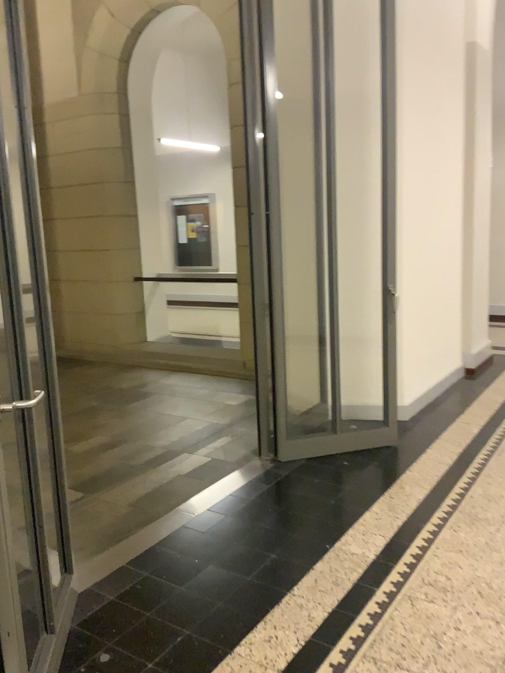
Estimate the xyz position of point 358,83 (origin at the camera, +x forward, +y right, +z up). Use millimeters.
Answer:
(4133, 737, 1763)

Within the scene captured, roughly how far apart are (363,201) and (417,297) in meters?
0.84

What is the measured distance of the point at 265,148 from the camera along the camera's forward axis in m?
3.42

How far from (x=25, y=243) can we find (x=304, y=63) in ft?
9.98

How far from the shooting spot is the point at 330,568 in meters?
2.62

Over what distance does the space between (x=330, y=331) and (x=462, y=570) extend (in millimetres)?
2175

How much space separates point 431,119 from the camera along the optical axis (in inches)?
178

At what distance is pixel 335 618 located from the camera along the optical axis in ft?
7.50

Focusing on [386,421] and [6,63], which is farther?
[386,421]

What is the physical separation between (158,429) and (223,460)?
2.66ft

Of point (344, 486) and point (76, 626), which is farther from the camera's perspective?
point (344, 486)

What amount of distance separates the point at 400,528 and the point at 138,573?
125 cm

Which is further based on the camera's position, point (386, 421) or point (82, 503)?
point (386, 421)

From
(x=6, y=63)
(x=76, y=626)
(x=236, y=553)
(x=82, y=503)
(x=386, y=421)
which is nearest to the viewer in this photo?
(x=6, y=63)

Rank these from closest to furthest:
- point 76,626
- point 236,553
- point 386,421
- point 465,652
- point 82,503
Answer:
point 465,652
point 76,626
point 236,553
point 82,503
point 386,421

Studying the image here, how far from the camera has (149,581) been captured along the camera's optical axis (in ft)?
8.42

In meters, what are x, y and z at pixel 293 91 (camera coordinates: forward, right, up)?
(4.27, 0.29, 1.76)

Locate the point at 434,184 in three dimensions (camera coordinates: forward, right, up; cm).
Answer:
(467, 142, 119)

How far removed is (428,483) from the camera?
11.2 ft

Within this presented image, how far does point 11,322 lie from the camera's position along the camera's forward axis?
1.87 meters

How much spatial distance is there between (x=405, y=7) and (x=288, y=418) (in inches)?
118

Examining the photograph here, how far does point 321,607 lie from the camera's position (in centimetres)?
236

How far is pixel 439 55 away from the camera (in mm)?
4528
